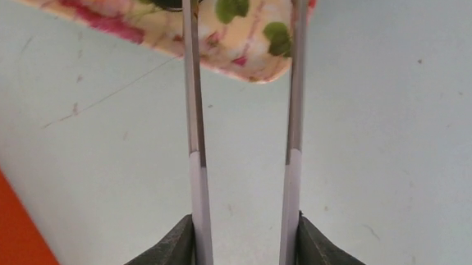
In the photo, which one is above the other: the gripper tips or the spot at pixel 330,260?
The gripper tips.
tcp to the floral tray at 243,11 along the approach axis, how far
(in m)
0.139m.
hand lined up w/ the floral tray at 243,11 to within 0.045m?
Yep.
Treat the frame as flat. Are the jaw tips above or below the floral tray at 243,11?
Below.
